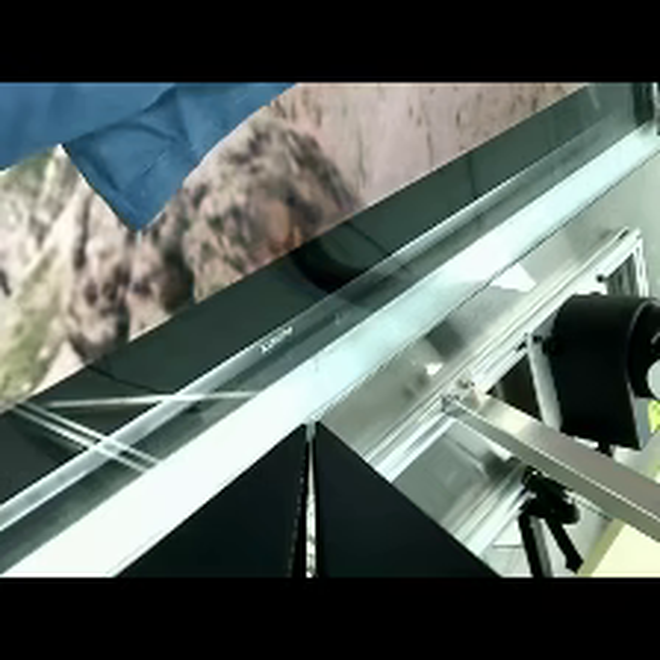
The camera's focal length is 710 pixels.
The spot at pixel [375, 296] is how far from the camera (centimeters)? Number only. 52.8
If you measured from the camera, would the spot at pixel [369, 481] or the spot at pixel [72, 496] be closer? spot at pixel [369, 481]
Estimate how far from the lens the spot at pixel [464, 163] is. In centimeters, please. Number only. 59.2
distance from camera to the spot at pixel [175, 363] (centimeters)? Number only. 43.2
Say the depth of the spot at pixel [125, 384]. In centimeters, please. Number only. 41.3
Give the depth of the spot at pixel [384, 145] relative to the camera. In centimeters, please. Number only. 52.4
